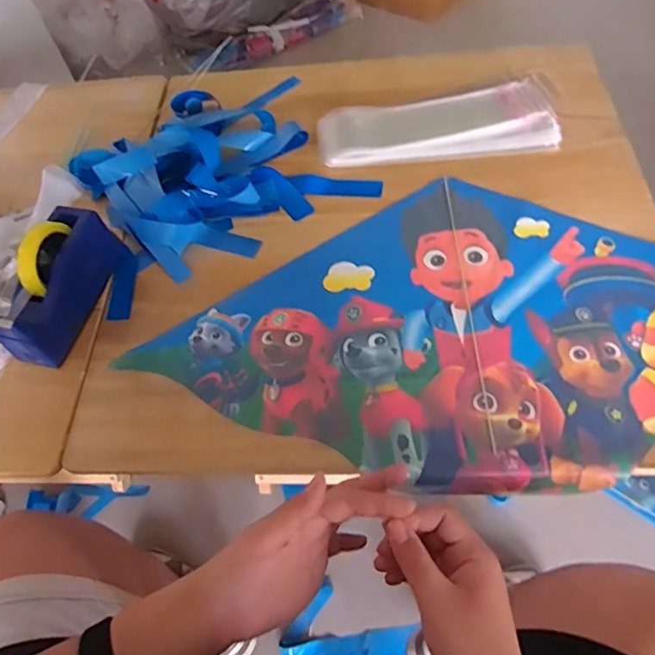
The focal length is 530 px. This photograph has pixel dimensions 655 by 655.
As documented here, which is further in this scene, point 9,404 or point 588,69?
point 588,69

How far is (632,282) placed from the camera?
0.694 m

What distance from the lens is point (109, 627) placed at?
0.381m

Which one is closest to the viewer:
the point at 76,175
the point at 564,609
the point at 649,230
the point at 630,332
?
the point at 564,609

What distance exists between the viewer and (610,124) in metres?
0.837

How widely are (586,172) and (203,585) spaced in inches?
29.55

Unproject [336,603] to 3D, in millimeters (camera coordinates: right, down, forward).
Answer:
(16, 498, 988)

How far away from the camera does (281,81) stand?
988 millimetres

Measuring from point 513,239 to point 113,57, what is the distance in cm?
163.5

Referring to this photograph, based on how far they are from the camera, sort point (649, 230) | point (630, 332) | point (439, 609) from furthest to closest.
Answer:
point (649, 230) → point (630, 332) → point (439, 609)

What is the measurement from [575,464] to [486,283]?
0.245 meters

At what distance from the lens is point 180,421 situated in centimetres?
63.9

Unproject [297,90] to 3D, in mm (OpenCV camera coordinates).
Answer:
(-54, -425, 941)

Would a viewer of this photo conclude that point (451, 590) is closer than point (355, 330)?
Yes

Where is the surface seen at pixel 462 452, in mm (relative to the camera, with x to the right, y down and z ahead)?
(147, 137, 598)

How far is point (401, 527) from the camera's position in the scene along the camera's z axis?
0.392m

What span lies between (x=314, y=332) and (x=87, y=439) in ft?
1.016

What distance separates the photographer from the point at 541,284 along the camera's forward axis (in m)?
0.701

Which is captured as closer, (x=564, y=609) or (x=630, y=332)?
(x=564, y=609)

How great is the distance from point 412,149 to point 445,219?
0.500ft

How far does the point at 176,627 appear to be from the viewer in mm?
367

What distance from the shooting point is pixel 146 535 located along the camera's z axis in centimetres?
108.4

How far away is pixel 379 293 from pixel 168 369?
0.296 metres
